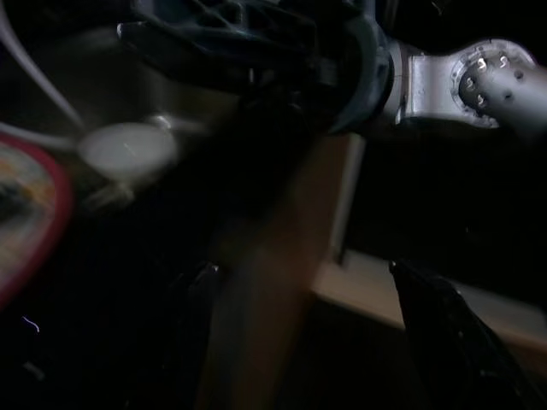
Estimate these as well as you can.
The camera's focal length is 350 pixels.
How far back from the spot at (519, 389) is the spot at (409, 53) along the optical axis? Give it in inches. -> approximately 6.1 inches
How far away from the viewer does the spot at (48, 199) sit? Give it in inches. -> approximately 7.7 inches
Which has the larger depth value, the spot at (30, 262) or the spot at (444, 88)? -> the spot at (444, 88)
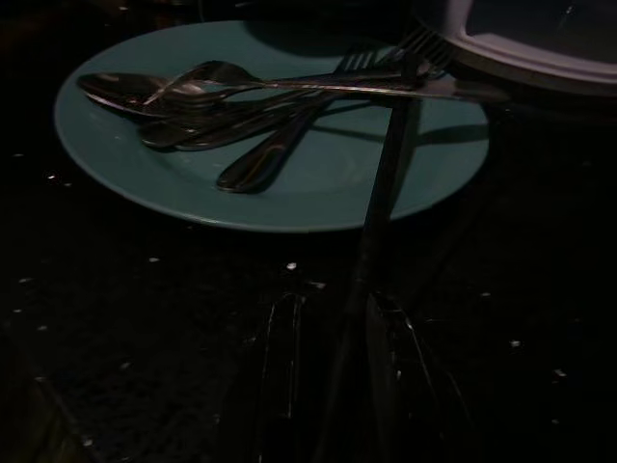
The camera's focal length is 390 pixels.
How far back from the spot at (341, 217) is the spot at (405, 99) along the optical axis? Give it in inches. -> approximately 2.6 inches
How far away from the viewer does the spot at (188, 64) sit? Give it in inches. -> approximately 8.7 inches
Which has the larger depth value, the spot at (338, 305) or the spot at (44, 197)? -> the spot at (44, 197)
